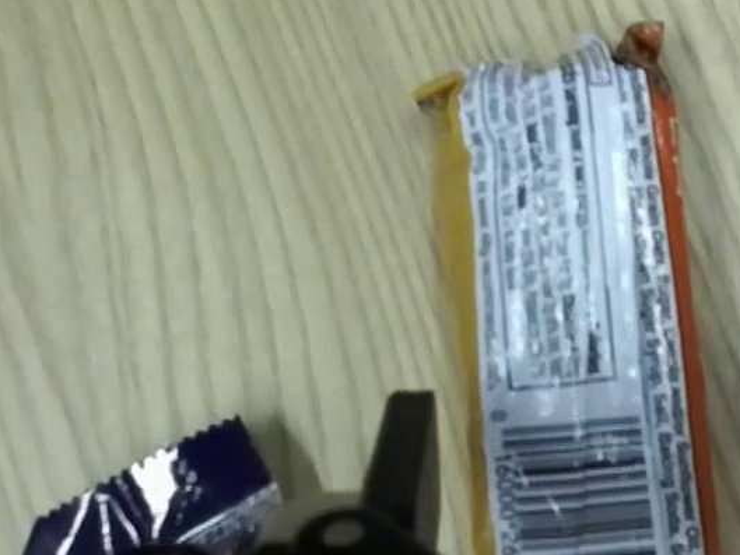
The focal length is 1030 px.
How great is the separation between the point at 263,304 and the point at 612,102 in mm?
79

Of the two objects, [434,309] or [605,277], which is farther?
[434,309]

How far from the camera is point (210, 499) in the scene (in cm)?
19.1

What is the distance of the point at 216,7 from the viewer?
0.712ft

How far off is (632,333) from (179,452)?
3.41 inches

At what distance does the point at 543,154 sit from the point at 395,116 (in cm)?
4.3

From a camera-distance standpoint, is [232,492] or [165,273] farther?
[165,273]

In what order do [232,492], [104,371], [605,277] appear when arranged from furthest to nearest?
[104,371], [232,492], [605,277]

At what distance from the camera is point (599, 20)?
201 millimetres

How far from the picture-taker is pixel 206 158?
21.4 cm

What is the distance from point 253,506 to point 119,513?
26mm

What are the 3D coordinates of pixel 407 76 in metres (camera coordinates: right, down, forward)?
(0.008, -0.040, 0.207)

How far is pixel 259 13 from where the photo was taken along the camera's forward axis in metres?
0.215

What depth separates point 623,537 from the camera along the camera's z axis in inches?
6.38

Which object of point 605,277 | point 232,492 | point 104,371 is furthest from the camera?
point 104,371

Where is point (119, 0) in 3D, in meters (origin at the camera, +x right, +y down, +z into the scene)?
(-0.050, -0.056, 0.222)

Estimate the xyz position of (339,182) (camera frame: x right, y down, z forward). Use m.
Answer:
(-0.006, -0.019, 0.207)

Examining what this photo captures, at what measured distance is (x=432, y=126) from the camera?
0.672 feet

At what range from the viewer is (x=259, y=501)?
0.626ft

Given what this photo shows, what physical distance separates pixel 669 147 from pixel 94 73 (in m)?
0.118

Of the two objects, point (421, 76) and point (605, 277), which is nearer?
point (605, 277)

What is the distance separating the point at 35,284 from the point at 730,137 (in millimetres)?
141

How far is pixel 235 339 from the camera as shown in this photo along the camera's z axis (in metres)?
0.208
